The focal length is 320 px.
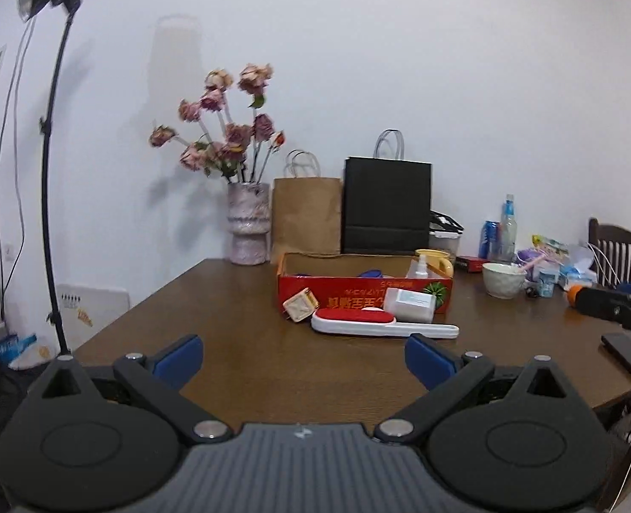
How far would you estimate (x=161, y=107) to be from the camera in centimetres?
92.4

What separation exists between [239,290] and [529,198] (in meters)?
1.055

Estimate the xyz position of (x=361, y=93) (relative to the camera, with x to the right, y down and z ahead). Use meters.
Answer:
(0.151, -0.524, 0.923)

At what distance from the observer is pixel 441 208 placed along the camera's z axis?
0.994m

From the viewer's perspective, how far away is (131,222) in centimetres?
100.1

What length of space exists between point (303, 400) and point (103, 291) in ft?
3.589

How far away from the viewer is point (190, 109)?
0.746 metres

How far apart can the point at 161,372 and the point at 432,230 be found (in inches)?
35.70

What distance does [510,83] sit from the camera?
899 mm

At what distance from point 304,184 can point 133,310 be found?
0.606 m

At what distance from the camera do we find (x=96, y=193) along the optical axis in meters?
0.977

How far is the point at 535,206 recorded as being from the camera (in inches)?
38.81

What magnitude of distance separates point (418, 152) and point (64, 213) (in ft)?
4.479

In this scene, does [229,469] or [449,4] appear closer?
[229,469]

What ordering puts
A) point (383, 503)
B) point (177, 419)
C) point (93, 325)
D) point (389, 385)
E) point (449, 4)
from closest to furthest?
1. point (383, 503)
2. point (177, 419)
3. point (389, 385)
4. point (449, 4)
5. point (93, 325)

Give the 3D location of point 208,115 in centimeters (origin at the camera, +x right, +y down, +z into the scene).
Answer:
(-34.5, -46.2, 92.3)

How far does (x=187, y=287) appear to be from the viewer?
0.666 meters

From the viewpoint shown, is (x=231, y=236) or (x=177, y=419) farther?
(x=231, y=236)

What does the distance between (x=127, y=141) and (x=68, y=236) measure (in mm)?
468

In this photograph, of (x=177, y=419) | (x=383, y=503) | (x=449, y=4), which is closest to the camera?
(x=383, y=503)

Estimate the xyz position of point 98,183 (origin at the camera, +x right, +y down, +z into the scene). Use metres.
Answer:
(-0.813, -0.278, 0.970)

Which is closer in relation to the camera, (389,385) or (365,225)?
(389,385)

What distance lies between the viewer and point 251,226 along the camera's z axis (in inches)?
34.77
